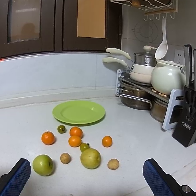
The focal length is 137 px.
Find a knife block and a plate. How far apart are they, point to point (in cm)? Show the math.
Knife block: at (193, 118), depth ≈ 35.8 cm
Plate: at (78, 112), depth ≈ 59.9 cm
Gap across the image ≈ 39.6 cm
Depth gap = 59.9 - 35.8 = 24.1 cm
Straight-line distance = √(gap across the image² + depth gap²) = √(39.6² + 24.1²) = 46.4 cm
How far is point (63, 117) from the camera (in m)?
0.543
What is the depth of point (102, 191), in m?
0.268
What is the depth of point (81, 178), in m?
0.299
